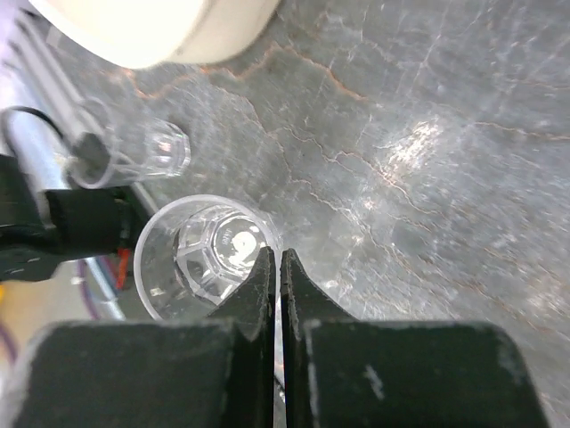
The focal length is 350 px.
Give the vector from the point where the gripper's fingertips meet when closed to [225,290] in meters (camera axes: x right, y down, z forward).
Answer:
(-0.029, 0.022, 0.038)

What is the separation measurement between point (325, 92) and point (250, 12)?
0.066 metres

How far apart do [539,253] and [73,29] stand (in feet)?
1.011

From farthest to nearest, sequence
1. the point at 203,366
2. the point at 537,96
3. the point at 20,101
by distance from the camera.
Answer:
the point at 20,101 > the point at 537,96 > the point at 203,366

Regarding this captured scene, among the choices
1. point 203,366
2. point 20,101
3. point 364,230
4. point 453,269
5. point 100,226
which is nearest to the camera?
point 203,366

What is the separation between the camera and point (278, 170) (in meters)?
0.246

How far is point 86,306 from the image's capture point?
1.280ft

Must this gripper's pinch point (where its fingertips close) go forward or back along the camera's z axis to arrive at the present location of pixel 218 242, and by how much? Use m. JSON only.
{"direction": "forward", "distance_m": 0.043}

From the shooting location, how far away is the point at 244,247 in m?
0.196

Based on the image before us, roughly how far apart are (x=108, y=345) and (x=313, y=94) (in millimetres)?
218

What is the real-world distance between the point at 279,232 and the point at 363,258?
64 mm

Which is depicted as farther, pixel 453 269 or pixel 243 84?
pixel 243 84

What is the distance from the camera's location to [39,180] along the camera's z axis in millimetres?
431

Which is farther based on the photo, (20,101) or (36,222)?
(20,101)

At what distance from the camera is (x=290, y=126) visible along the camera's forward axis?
0.238 m

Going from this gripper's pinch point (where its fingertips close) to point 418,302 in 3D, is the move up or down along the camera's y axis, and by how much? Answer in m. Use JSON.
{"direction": "down", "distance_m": 0.033}

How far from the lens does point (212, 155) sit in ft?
0.912

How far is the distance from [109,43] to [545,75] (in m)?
0.243

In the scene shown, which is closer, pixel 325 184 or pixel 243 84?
pixel 325 184

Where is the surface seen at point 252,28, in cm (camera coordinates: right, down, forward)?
(-2.0, -12.1, 22.5)

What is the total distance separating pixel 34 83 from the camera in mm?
424

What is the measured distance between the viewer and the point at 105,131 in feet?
1.159

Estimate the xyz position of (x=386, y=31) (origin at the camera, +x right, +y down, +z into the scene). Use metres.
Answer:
(0.060, -0.106, 0.200)

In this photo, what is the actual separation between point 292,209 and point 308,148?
4.3cm

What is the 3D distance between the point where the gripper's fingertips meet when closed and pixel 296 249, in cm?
9.4

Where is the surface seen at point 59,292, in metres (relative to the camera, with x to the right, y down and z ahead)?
(-0.276, 0.096, 0.424)

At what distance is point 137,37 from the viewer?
0.764 ft
